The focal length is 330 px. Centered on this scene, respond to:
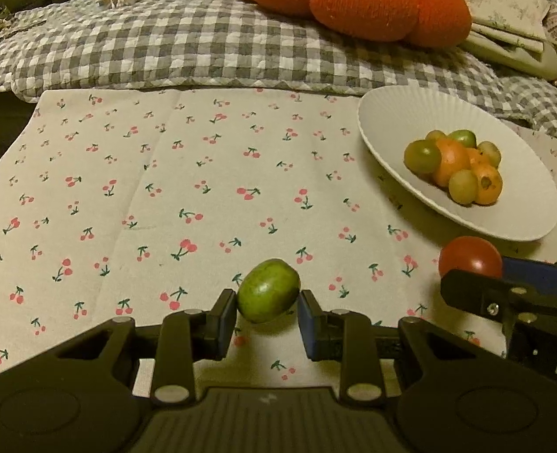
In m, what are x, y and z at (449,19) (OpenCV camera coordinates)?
(0.215, -0.254, 0.305)

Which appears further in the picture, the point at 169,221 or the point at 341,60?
the point at 341,60

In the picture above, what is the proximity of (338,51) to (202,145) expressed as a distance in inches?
7.90

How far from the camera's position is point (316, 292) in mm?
192

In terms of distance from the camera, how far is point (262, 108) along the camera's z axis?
318 mm

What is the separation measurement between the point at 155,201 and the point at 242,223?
0.068 m

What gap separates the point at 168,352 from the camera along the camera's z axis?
7.7 cm

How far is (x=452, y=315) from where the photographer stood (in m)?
0.188

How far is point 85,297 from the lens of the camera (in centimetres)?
17.3

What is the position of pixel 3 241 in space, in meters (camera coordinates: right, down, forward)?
(-0.213, 0.013, 0.187)

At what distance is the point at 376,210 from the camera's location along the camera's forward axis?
9.43 inches

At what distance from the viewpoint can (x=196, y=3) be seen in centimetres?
36.5

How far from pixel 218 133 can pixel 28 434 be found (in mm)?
279

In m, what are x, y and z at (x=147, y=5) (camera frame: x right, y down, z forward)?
(-0.193, -0.328, 0.378)

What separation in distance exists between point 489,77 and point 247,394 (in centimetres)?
52.0

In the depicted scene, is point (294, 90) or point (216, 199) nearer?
point (216, 199)

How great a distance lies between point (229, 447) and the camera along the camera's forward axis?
4.6cm

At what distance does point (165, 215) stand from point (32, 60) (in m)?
0.333

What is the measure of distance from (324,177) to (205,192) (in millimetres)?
93

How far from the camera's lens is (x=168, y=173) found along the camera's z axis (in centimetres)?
24.9

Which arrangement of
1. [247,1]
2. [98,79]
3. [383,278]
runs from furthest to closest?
[247,1], [98,79], [383,278]

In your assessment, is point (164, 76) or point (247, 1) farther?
point (247, 1)

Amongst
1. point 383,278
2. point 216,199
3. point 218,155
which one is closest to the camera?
point 383,278
